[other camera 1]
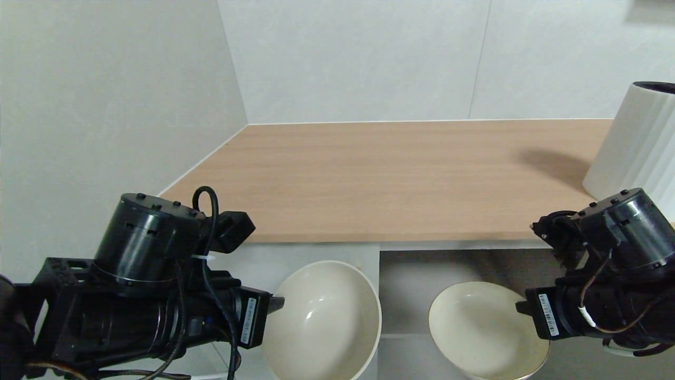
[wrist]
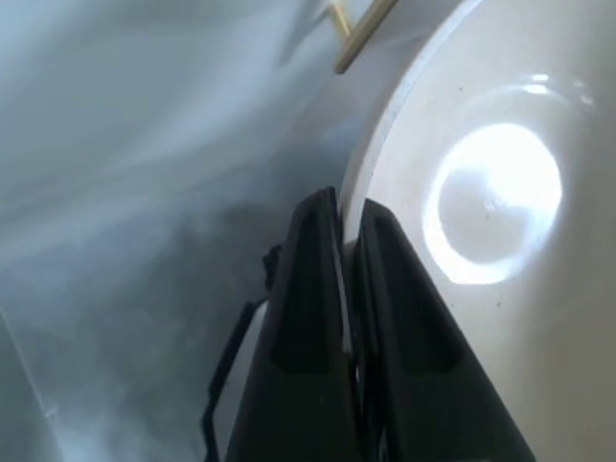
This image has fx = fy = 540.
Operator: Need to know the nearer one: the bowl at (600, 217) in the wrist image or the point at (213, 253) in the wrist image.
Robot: bowl at (600, 217) in the wrist image
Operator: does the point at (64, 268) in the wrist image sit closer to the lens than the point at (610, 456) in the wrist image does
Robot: No.
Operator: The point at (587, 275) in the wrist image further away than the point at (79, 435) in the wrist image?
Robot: No.
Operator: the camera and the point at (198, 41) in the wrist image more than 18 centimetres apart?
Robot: Yes.
